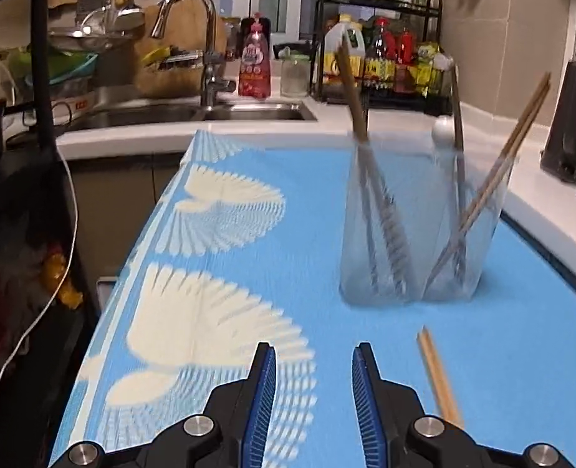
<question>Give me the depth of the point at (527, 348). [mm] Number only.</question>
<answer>290</answer>
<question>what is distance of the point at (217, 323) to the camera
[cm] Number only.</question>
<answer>31.5</answer>
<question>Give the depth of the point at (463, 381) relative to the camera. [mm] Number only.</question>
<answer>262</answer>
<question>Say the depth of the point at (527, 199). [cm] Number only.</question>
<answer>48.7</answer>
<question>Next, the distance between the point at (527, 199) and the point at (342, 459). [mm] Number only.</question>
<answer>468</answer>
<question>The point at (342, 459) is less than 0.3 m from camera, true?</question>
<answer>yes</answer>
